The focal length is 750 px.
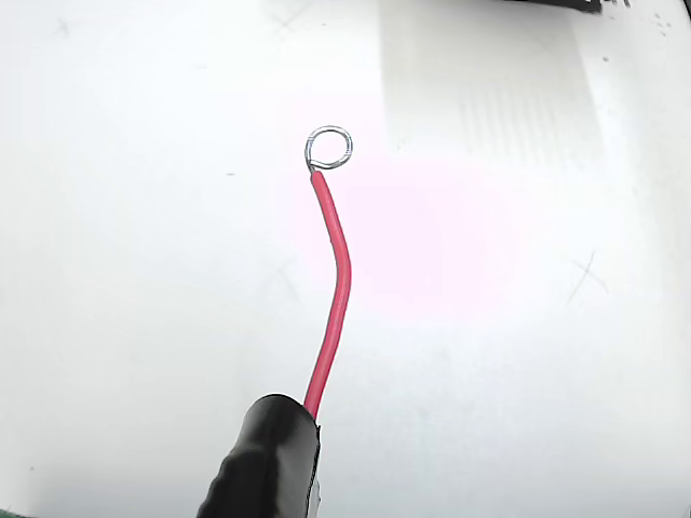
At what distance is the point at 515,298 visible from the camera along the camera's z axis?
255mm

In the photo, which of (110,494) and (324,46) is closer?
(110,494)

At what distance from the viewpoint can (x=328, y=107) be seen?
0.940ft

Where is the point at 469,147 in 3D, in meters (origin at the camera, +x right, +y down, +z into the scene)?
(0.040, -0.044, 0.281)

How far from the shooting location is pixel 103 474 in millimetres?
219

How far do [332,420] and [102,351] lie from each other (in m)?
0.08

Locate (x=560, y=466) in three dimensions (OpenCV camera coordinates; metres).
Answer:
(0.064, 0.067, 0.228)

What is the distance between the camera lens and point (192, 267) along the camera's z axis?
0.25m

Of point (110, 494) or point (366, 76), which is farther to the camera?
point (366, 76)

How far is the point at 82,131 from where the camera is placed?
278mm

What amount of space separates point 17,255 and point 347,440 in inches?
5.52

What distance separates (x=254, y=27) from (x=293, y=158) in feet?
0.24

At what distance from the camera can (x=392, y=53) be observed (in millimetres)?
301

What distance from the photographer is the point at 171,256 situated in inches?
10.05

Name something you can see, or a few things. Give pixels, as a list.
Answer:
- ring terminal [329, 150]
- red wire [341, 290]

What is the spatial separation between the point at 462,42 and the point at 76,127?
0.548ft

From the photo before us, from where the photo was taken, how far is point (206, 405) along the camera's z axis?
0.762 ft

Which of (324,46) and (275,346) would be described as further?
(324,46)
